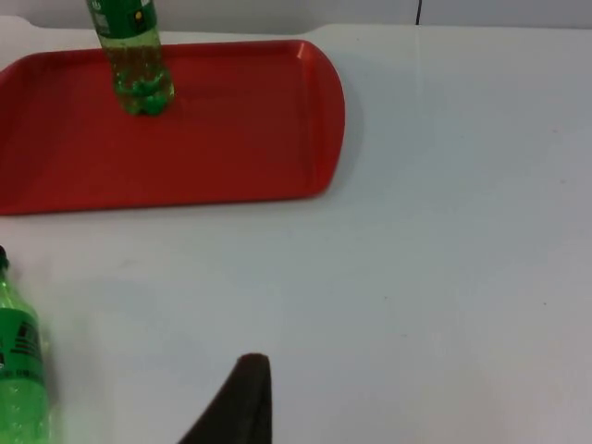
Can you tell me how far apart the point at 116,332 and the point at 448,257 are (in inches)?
11.05

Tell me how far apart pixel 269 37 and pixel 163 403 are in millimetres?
488

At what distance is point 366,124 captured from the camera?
1.965 feet

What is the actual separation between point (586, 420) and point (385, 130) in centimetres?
32.9

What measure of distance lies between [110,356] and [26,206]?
0.607ft

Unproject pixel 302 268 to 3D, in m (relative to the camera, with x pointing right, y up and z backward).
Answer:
(0.007, -0.026, -0.481)

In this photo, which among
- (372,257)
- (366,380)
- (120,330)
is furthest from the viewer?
(372,257)

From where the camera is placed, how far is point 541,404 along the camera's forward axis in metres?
0.40

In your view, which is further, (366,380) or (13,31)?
(13,31)

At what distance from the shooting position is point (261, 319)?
450 mm

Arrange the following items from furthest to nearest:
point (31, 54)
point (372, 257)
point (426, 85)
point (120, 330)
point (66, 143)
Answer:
point (31, 54) → point (426, 85) → point (66, 143) → point (372, 257) → point (120, 330)

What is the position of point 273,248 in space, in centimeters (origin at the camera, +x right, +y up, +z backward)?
(-1.9, -0.9, -49.6)

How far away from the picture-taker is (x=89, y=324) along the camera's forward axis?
453 millimetres

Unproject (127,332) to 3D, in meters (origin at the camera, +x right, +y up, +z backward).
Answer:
(-0.132, -0.075, -0.447)

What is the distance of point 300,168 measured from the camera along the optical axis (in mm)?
556

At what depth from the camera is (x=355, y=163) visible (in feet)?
1.84

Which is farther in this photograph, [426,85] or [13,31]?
[13,31]

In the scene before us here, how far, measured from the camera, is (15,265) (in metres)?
0.49

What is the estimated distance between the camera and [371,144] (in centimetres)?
57.9

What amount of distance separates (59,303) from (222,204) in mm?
164

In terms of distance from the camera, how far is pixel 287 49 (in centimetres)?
67.3

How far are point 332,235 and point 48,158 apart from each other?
30.2cm

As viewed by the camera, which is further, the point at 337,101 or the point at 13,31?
the point at 13,31
